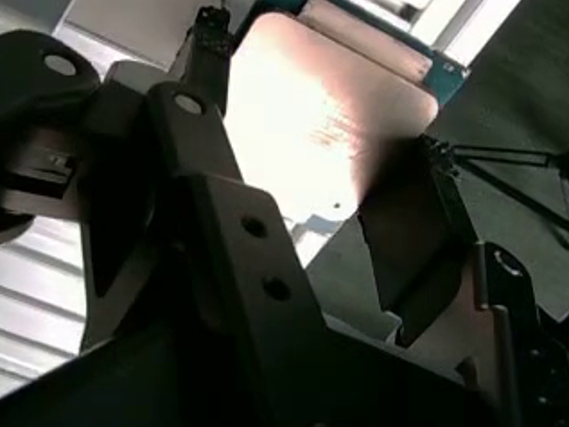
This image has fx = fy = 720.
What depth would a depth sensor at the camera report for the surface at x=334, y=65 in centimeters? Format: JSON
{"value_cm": 13.5}
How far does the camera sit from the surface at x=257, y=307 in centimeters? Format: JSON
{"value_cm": 7.5}
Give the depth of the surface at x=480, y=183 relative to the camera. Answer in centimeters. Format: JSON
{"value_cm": 148.0}
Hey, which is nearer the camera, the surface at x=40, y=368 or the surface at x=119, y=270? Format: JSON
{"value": "surface at x=119, y=270"}
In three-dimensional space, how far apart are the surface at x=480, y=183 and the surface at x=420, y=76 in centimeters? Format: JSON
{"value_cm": 139.2}
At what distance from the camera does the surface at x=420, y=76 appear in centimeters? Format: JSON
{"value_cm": 13.9}
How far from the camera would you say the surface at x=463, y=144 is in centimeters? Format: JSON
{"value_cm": 140.2}
